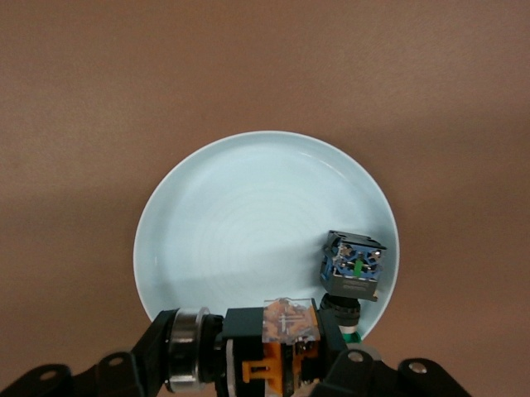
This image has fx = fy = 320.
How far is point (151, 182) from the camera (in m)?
0.226
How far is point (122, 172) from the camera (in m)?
0.224
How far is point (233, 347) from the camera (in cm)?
12.5
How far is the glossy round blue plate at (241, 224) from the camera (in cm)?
21.9
